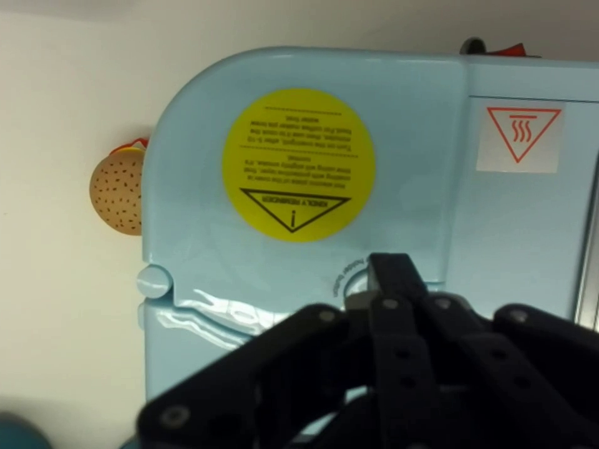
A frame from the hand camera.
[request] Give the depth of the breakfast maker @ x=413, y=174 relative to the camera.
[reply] 19.4 centimetres.
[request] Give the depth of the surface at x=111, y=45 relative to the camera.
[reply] 38.0 centimetres.
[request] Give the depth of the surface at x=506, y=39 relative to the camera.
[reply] 37.3 centimetres.
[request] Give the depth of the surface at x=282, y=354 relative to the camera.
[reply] 10.4 centimetres.
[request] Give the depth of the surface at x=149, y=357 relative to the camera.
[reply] 21.5 centimetres.
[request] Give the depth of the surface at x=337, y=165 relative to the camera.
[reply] 19.2 centimetres.
